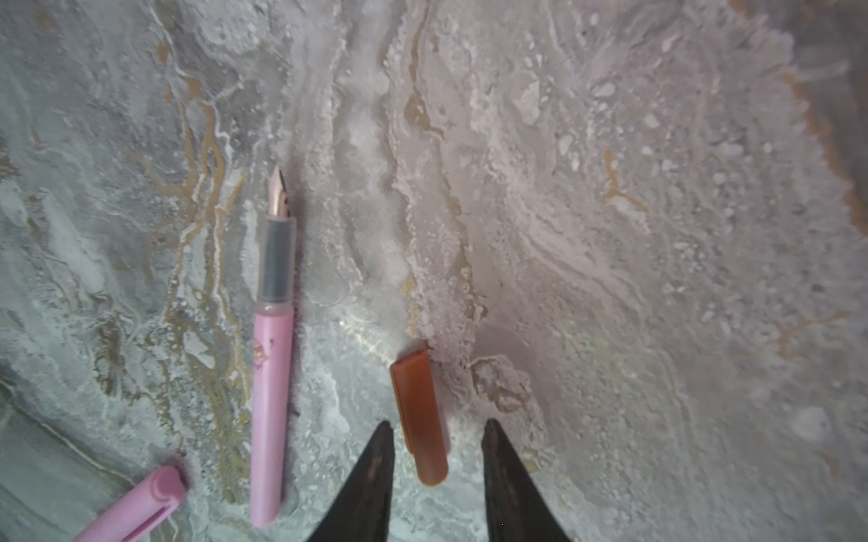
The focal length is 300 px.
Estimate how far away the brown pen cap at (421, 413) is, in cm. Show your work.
Physical size ≈ 1.4 cm
Edges: (399, 418), (441, 410)
Apparent size = √((441 - 399)² + (418 - 410)²) = 43 px
Distance from the camera = focal length · physical size / apparent size = 300 · 1.4 / 43 = 9.8 cm
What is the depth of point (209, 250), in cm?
11.1
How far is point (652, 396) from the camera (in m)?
0.10
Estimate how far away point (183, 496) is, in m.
0.13
